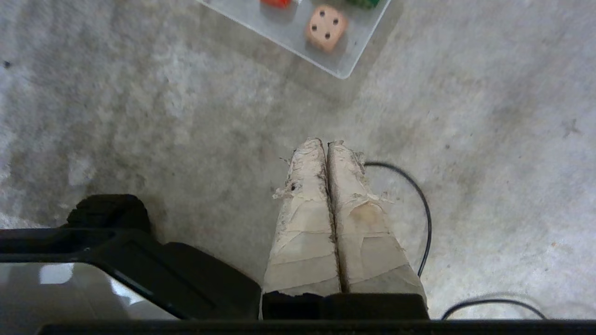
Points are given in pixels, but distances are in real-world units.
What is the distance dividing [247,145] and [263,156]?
0.032m

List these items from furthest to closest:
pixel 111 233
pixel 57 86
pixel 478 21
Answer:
pixel 57 86 → pixel 478 21 → pixel 111 233

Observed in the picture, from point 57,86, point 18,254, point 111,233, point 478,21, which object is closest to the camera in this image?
point 18,254

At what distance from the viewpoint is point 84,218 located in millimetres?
415

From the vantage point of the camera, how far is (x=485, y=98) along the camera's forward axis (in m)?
0.464

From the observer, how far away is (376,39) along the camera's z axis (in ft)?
1.485

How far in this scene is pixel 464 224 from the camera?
50.8cm

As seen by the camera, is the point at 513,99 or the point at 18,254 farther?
the point at 513,99

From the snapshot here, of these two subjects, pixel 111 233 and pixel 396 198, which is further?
pixel 396 198

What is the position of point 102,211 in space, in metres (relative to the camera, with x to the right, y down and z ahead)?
(-0.281, 0.059, 0.427)

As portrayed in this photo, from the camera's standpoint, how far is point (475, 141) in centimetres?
47.8

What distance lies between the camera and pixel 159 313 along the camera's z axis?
11.77 inches

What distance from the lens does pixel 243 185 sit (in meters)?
0.514

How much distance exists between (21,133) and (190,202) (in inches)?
12.29

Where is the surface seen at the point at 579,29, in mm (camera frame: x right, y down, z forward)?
(412, -209, 439)

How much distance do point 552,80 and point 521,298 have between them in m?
0.382

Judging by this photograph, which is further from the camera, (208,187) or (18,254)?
(208,187)

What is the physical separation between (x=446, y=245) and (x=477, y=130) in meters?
0.201

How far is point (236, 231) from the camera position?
53.2cm

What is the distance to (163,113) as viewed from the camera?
49.6 centimetres

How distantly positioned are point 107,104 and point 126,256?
0.305m

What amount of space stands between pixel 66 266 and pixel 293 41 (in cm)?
40.0

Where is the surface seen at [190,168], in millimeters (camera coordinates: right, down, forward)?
(-186, -3, 513)
